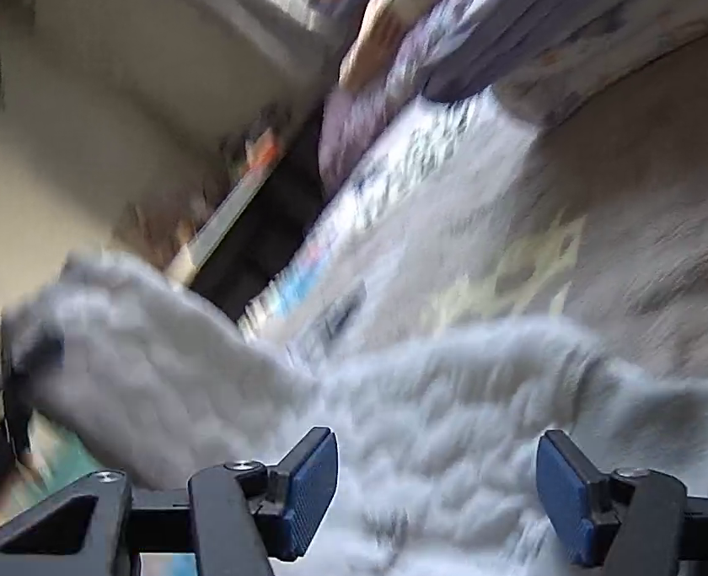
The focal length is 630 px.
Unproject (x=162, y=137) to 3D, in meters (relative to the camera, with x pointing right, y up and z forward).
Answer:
(-0.788, 0.605, 2.425)

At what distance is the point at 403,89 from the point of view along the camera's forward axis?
1.282 metres

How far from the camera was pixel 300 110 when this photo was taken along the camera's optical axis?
80.37 inches

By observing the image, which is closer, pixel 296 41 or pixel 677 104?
pixel 677 104

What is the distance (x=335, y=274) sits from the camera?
741 millimetres

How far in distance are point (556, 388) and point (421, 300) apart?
0.749 feet

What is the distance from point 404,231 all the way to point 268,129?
154.3 cm

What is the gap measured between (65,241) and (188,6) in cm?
91.1

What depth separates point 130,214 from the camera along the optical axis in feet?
6.982

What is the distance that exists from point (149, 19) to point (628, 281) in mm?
2231

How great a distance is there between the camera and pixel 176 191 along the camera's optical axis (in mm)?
2370

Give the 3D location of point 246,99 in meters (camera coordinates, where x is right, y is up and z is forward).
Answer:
(-0.393, 0.666, 2.151)

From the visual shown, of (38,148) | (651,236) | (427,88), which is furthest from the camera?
(38,148)

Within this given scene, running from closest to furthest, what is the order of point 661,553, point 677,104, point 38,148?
point 661,553, point 677,104, point 38,148

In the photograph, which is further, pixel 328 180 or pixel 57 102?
pixel 57 102

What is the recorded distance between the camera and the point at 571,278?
24.9 centimetres

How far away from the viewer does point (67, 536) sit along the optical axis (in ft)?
0.258

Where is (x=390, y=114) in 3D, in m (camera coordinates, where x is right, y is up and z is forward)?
(0.075, 0.380, 1.344)

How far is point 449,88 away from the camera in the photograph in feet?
1.211

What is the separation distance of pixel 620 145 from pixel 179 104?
7.455 feet

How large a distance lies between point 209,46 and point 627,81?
1966 millimetres

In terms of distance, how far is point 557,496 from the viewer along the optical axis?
107 mm

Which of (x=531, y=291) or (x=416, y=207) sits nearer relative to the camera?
(x=531, y=291)
